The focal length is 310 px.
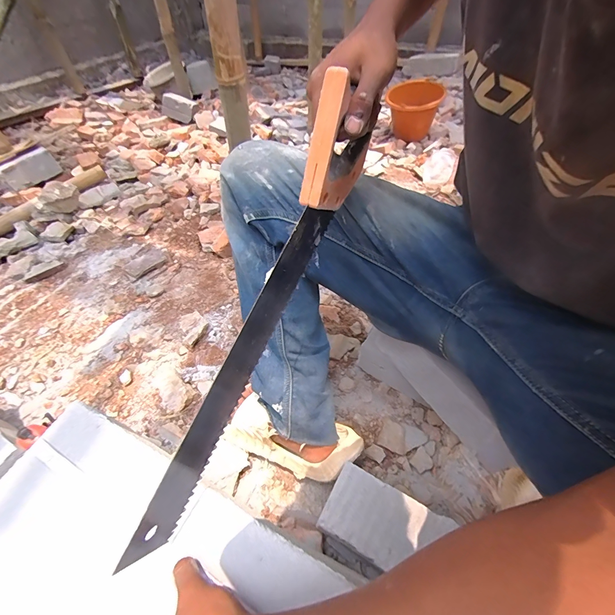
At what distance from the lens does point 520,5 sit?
0.637 feet

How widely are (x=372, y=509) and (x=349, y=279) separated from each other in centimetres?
31.4

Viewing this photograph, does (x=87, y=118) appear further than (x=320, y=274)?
Yes

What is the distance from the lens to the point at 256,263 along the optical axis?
1.506 ft

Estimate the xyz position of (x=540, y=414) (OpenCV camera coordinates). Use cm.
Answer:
(19.2, 8.8, 26.0)

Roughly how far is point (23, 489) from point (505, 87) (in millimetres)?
602

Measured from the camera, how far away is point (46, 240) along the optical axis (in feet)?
3.284

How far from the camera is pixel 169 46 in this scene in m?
1.672

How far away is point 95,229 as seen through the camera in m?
1.056

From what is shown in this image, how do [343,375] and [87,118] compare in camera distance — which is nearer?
[343,375]

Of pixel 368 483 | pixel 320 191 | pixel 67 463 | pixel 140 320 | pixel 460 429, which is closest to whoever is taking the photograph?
pixel 320 191

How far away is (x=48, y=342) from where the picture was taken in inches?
28.39

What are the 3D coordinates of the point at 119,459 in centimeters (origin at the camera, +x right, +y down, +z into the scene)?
(-22.1, 17.8, 36.9)

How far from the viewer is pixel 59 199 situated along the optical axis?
107.4 centimetres

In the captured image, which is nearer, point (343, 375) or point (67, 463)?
point (67, 463)

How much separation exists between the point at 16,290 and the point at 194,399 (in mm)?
667

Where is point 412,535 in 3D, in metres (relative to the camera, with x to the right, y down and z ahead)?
(0.136, 0.296, 0.410)

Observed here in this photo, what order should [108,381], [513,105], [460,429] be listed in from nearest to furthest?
1. [513,105]
2. [460,429]
3. [108,381]

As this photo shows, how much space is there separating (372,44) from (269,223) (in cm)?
21.5

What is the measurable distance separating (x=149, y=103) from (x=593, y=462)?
2688 millimetres

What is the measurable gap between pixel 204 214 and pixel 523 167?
3.442 ft

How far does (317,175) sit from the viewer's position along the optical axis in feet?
0.981

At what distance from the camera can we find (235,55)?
0.601 meters
